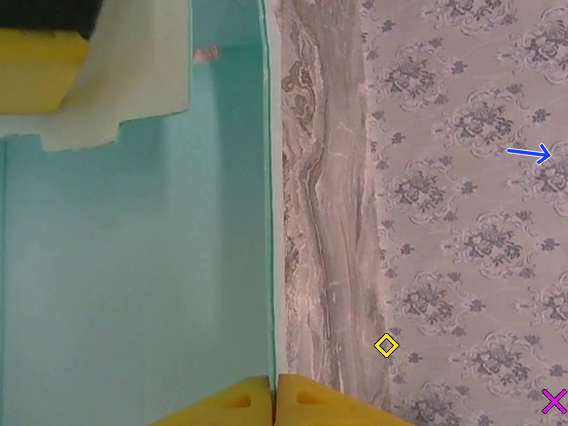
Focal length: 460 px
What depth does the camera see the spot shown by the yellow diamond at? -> 50.2cm
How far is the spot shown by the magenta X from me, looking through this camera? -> 42.2cm
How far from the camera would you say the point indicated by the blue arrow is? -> 41.6cm
